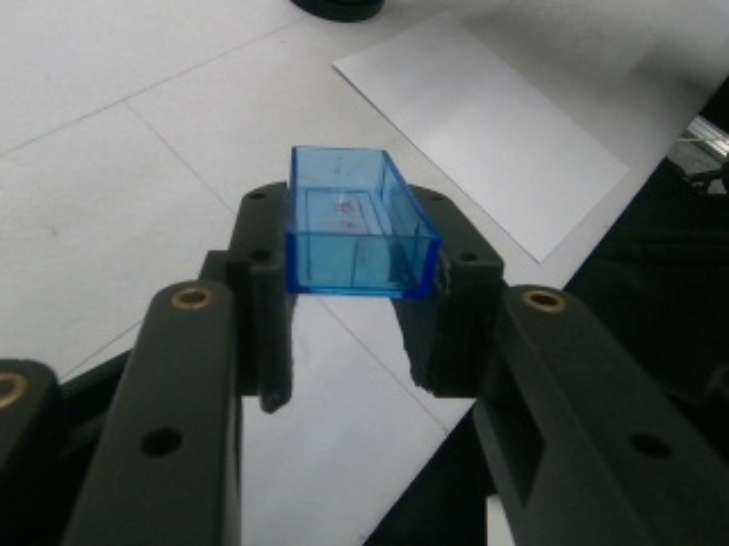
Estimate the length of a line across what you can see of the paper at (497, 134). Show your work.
Real span: about 14.8 cm
Edge pixels: (395, 36), (584, 217)
Apparent span = sqrt((584 - 395)^2 + (217 - 36)^2) = 262 px
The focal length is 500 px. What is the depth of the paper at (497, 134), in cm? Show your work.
Distance from the camera = focal length * real span / apparent span = 500 * 14.8 / 262 = 28.2 cm
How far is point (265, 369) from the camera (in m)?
0.09
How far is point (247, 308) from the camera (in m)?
0.09
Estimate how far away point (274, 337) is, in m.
0.09
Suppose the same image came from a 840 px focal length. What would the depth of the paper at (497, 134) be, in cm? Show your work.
Distance from the camera = focal length * real span / apparent span = 840 * 14.8 / 262 = 47.5 cm
